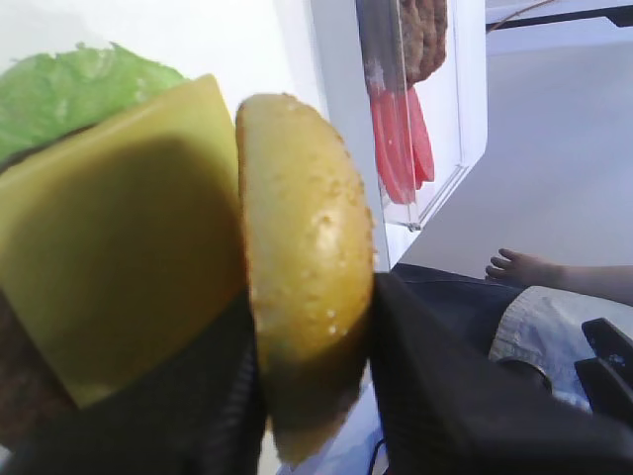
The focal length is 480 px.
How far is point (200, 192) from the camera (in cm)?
14.5
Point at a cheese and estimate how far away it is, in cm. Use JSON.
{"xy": [110, 228], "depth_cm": 12.0}
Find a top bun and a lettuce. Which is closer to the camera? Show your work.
Top bun: at (302, 257), depth ≈ 8.9 cm
Lettuce: at (80, 89), depth ≈ 13.7 cm
Depths: 8.9 < 13.7
Closer: top bun
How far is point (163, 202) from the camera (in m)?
0.134
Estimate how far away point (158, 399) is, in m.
0.064
